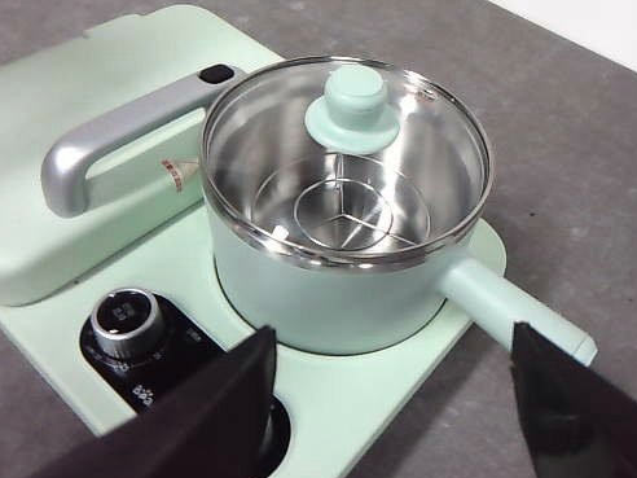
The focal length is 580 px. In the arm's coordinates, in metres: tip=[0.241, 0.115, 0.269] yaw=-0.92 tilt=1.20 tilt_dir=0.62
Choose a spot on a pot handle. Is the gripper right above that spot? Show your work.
Pot handle: pixel (496, 303)
Spot straight below the gripper: below the picture
Error right in the picture ≈ 0.065 m
Error up in the picture ≈ 0.114 m
Picture right, in the arm's axes = (cos(yaw), sin(yaw)) = (cos(-0.92), sin(-0.92)) = (0.606, -0.796)
Picture up, in the arm's axes = (-sin(yaw), cos(yaw)) = (0.796, 0.606)
Move = error right × picture right + error up × picture up = 0.065 × (0.606, -0.796) + 0.114 × (0.796, 0.606) = (0.130, 0.017) m
New position = tip + move = (0.241, 0.115) + (0.130, 0.017) = (0.371, 0.132) m
Length of the move = √(0.130² + 0.017²) = 0.131 m
Lined up (within 0.02 m)? 0.131 ≥ 0.02, so no
